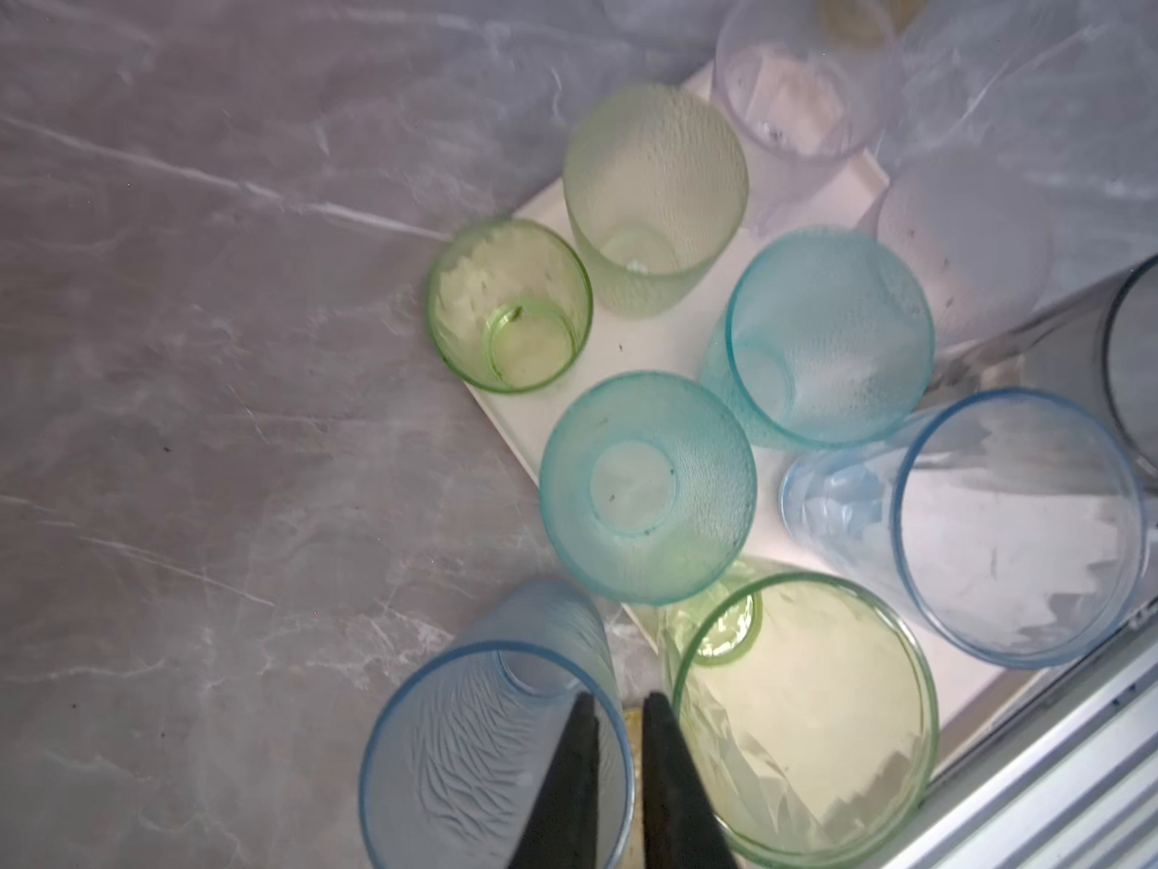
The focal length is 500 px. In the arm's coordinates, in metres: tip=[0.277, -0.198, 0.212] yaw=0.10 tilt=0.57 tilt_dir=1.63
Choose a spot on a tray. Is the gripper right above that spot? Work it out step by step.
Tray: at (662, 342)
Spot straight below the gripper: (608, 570)
Offset right in the picture ~ 0.033 m
Offset up in the picture ~ 0.126 m
Picture right, in the arm's axes = (cos(yaw), sin(yaw)) = (cos(0.10), sin(0.10)) = (0.995, 0.100)
Picture up, in the arm's axes = (-sin(yaw), cos(yaw)) = (-0.100, 0.995)
Move = offset right * picture right + offset up * picture up = 0.033 * (0.995, 0.100) + 0.126 * (-0.100, 0.995) = (0.020, 0.129) m
Target = tip + move = (0.277, -0.198) + (0.020, 0.129) = (0.297, -0.069) m
Length of the move = sqrt(0.020**2 + 0.129**2) = 0.131 m
Lined up (within 0.02 m)? 0.131 >= 0.02, so no
